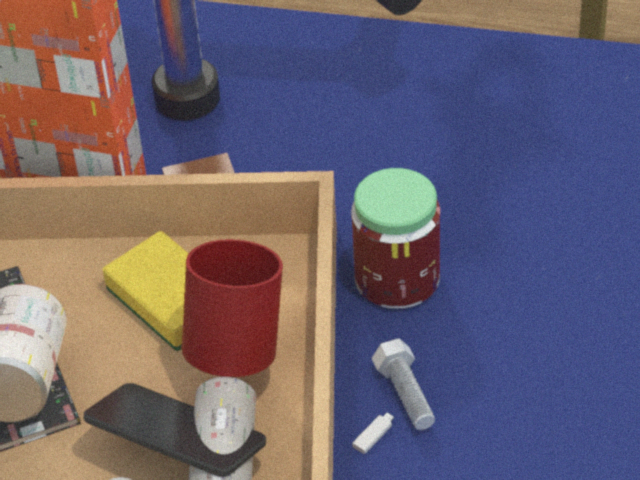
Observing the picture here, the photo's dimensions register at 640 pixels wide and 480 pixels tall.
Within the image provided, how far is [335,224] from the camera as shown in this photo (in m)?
1.688

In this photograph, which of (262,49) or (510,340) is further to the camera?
(262,49)

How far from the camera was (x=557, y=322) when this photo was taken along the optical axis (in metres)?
1.614

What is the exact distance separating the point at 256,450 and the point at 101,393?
0.181 meters

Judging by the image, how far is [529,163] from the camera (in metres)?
1.760

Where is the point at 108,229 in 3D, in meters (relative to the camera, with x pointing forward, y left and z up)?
(1.703, 0.207, 0.010)

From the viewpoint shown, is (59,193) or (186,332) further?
(59,193)

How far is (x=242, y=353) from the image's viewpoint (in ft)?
4.945

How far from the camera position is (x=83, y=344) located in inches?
63.74

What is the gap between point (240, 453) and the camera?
1.462m

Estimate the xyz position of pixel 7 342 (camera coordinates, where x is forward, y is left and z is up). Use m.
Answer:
(1.495, 0.268, -0.088)

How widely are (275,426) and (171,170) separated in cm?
34.3

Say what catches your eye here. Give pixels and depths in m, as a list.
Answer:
- jar (396, 238): 1.563 m
- plug (373, 433): 1.528 m

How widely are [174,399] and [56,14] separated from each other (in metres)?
0.358

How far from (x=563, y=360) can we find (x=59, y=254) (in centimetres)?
49.8

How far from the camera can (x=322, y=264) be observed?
5.171 ft

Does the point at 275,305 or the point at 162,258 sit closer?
the point at 275,305

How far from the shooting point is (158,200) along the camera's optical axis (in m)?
1.673
